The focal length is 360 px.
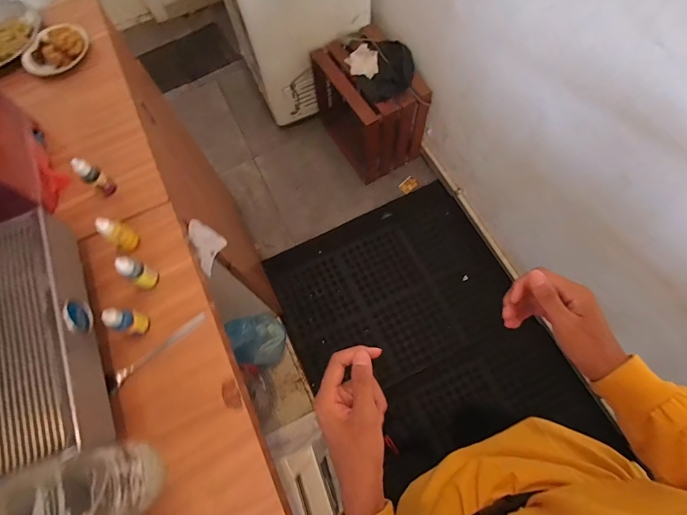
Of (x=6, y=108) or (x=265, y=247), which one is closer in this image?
(x=6, y=108)

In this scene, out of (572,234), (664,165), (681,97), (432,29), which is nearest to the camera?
(681,97)

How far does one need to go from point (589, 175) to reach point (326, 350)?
3.448 feet

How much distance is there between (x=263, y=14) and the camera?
1.40m

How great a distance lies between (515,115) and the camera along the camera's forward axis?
111.8 centimetres

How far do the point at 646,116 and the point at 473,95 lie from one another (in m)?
0.60

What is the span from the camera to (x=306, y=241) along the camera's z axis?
1.65 meters

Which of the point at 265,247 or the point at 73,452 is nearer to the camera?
the point at 73,452

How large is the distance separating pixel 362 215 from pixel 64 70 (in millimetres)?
1147

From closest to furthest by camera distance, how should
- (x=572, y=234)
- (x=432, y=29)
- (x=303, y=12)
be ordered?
(x=572, y=234) < (x=432, y=29) < (x=303, y=12)

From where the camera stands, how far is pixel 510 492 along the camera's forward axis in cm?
41.0

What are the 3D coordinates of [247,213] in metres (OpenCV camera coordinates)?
(-0.454, -0.210, 1.712)

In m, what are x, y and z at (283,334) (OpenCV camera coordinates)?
(-0.224, 0.288, 1.350)

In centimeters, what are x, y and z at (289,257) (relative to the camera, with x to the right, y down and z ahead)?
(-23.2, -0.1, 156.1)

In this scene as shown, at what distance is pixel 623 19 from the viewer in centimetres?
71.9

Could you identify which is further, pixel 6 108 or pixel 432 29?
pixel 432 29

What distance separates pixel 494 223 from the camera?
143.6 centimetres

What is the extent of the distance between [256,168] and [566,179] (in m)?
1.33

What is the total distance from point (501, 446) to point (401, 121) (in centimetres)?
137.0

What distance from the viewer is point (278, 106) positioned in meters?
1.75

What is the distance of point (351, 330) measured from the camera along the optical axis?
1.50 m

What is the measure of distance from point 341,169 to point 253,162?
448 millimetres

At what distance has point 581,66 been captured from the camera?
843 mm
